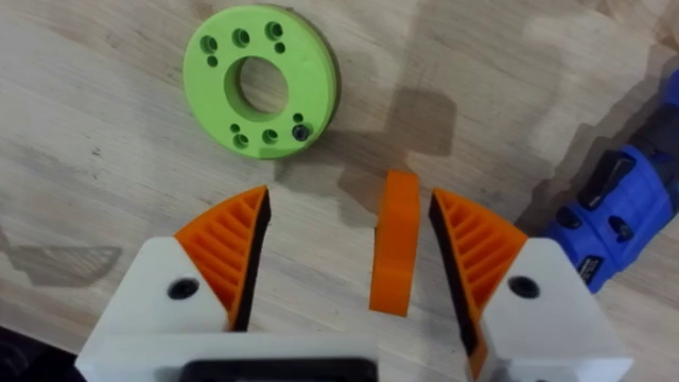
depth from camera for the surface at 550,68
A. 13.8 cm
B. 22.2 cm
B. 22.2 cm

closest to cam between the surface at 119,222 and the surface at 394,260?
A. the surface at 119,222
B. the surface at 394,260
B. the surface at 394,260

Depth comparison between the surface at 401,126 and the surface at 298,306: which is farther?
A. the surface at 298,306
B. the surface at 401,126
A. the surface at 298,306

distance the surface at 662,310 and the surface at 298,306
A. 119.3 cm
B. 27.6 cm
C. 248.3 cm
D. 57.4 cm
B. 27.6 cm

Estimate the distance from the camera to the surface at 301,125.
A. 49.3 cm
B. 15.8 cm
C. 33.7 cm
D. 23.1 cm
D. 23.1 cm

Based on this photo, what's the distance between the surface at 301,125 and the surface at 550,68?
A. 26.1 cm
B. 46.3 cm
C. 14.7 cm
C. 14.7 cm

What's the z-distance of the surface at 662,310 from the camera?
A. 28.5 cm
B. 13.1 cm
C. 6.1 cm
A. 28.5 cm

